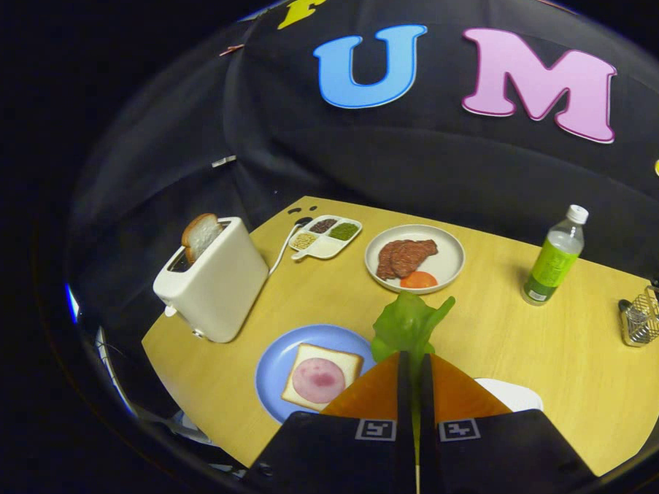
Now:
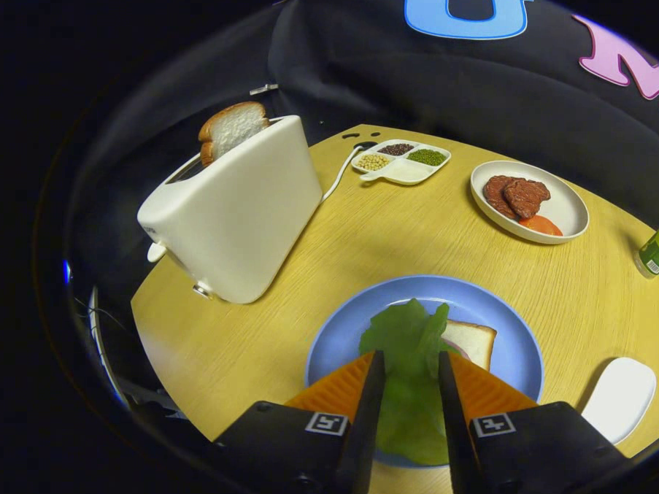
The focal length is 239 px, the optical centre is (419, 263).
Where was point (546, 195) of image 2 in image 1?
[432, 250]
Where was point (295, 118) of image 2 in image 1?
[239, 220]
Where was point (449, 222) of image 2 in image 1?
[348, 285]
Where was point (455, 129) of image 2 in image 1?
[373, 193]
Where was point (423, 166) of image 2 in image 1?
[338, 241]
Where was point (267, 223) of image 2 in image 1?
[232, 295]
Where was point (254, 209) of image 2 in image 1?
[223, 288]
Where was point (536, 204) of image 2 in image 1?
[417, 262]
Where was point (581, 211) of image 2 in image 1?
[460, 258]
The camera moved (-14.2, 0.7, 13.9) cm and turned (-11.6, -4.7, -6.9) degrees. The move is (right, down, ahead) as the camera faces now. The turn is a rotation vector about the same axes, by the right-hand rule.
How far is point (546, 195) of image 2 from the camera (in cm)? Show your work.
Same point in image 1: (432, 250)
Lens distortion: too large to triangulate
Estimated depth ~ 35.8 cm
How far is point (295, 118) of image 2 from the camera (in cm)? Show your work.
Same point in image 1: (239, 220)
Lens distortion: too large to triangulate
Estimated depth ~ 20.6 cm
